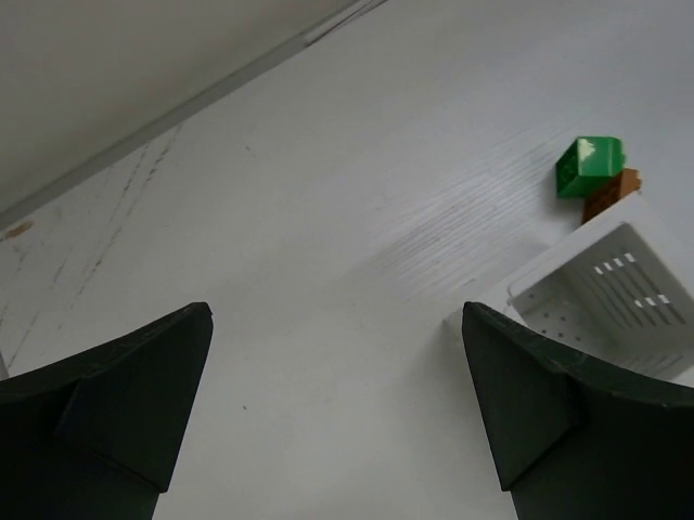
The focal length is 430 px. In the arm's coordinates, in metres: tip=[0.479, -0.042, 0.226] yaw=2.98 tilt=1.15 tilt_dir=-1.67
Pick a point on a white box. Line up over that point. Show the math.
White box: at (607, 294)
Going straight down, the gripper lands at: (378, 348)
Error right in the picture ≈ 0.151 m
Error up in the picture ≈ 0.027 m
Picture right, in the arm's axes = (cos(yaw), sin(yaw)) = (cos(2.98), sin(2.98)) = (-0.987, 0.161)
Picture up, in the arm's axes = (-sin(yaw), cos(yaw)) = (-0.161, -0.987)
Move = error right × picture right + error up × picture up = 0.151 × (-0.987, 0.161) + 0.027 × (-0.161, -0.987) = (-0.153, -0.002) m
Target = tip + move = (0.479, -0.042) + (-0.153, -0.002) = (0.326, -0.044) m
Distance to move = √((-0.153)² + (-0.002)²) = 0.153 m
Lined up to begin with (within 0.02 m)? 0.153 ≥ 0.02, so no
